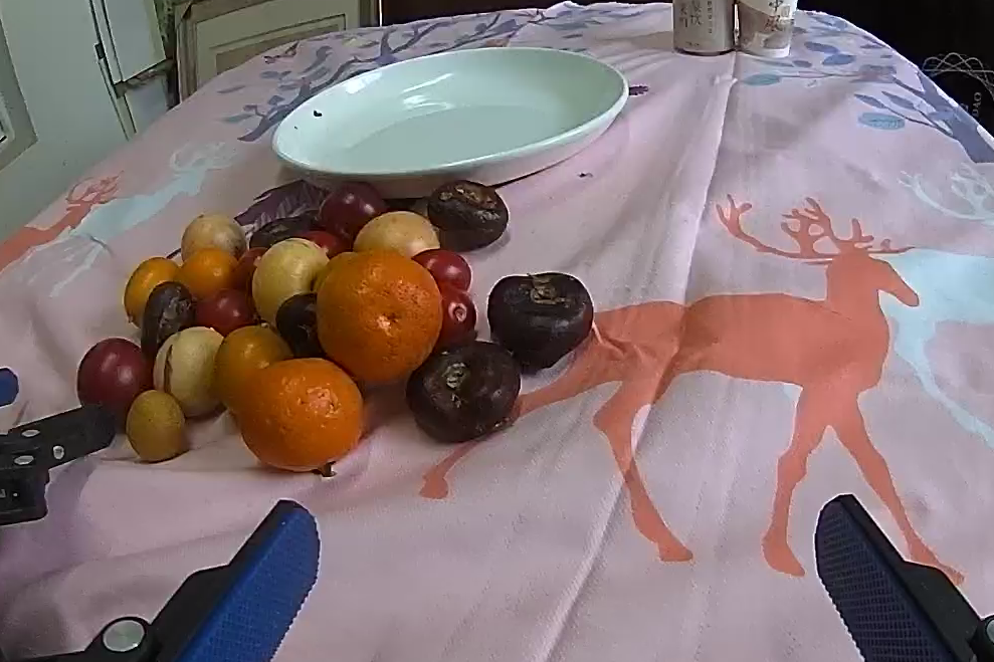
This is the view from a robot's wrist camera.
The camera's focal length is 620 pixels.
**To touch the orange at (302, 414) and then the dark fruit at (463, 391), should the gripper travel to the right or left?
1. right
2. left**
1

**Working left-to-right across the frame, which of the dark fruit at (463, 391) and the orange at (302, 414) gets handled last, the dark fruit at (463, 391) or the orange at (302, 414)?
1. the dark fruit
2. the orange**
1

